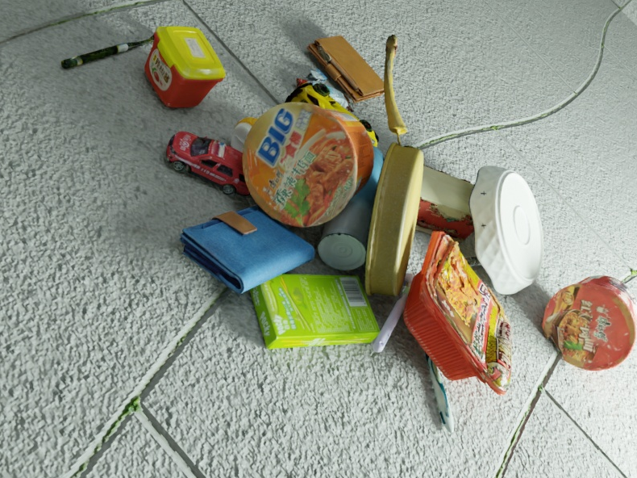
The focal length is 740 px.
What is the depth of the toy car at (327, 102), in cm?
110.6
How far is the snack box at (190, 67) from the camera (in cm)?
97.7
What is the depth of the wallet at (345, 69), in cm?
127.8
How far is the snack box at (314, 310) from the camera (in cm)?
88.4
